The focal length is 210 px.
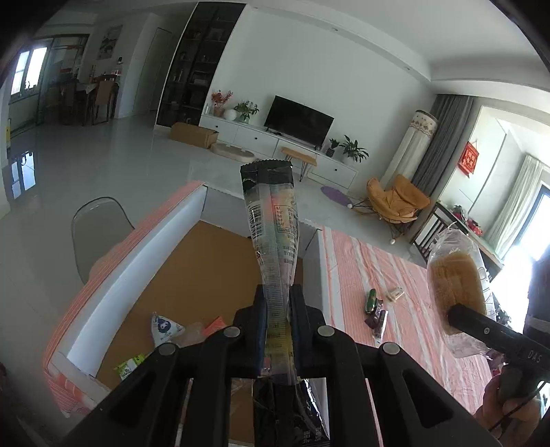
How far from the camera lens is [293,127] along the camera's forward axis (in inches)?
105.63

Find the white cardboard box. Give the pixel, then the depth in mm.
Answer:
(131,275), 265 mm

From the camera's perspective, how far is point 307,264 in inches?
19.39

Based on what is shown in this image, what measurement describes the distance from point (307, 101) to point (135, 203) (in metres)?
2.473

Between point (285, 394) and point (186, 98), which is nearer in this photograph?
point (285, 394)

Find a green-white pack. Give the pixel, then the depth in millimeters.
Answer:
(131, 364), 199 millimeters

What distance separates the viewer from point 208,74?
2.224m

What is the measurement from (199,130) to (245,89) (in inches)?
35.05

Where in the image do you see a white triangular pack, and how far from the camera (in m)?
[164,328], 0.274 m

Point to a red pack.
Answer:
(213,325)

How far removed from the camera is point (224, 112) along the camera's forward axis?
102.51 inches

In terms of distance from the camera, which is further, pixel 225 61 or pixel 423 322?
pixel 225 61

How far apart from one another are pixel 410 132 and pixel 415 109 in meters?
0.498

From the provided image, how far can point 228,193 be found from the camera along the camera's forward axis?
49.2cm

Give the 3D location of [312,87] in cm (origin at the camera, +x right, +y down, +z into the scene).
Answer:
(47.8, -205.3, 236.1)

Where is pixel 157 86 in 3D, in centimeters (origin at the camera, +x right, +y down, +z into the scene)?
(-235.6, -292.7, 283.7)

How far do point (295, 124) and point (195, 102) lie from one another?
151.0cm

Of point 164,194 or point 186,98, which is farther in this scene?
point 186,98

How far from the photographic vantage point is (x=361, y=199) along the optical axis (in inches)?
112.89

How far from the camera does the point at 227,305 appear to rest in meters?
0.369

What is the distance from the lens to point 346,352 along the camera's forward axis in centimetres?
6.4
